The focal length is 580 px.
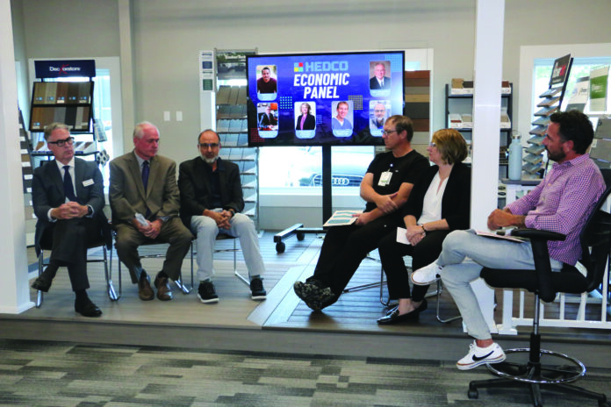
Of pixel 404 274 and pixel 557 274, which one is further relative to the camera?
pixel 404 274

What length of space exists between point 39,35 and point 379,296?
5953 mm

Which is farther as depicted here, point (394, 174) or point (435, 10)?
point (435, 10)

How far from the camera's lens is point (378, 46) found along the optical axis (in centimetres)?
677

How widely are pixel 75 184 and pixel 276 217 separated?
11.6 feet

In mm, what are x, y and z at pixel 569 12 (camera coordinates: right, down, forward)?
(2899, -2098, 6383)

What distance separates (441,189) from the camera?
351cm

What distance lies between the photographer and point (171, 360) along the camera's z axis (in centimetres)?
323

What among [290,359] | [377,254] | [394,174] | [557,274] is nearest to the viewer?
[557,274]

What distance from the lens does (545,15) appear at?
643cm

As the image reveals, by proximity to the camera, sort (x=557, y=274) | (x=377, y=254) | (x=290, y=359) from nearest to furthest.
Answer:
(x=557, y=274) < (x=290, y=359) < (x=377, y=254)

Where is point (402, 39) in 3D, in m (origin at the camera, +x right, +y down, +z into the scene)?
(1.12, -1.91, 6.73)

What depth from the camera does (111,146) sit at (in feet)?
24.7

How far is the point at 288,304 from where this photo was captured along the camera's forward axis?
3.77 m

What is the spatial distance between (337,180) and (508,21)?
2.67 metres

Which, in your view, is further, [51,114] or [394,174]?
[51,114]

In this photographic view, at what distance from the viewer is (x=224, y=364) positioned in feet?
10.3

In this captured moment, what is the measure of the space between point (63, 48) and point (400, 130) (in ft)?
17.6

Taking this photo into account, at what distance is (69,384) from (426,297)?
2219mm

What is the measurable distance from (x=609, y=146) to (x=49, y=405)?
3601mm

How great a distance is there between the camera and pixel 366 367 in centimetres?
309

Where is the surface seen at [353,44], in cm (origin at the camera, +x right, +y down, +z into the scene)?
(56, -187, 683)

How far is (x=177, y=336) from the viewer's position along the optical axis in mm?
3418
